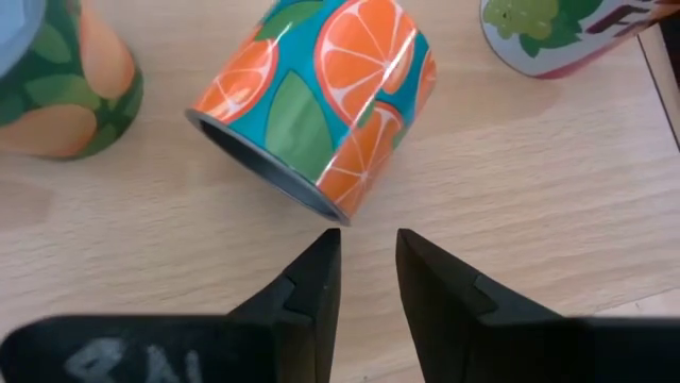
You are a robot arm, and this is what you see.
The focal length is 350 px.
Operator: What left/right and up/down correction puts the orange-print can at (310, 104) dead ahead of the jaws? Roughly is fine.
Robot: 2 centimetres to the left, 5 centimetres up.
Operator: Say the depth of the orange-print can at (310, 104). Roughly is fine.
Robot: About 9 centimetres.
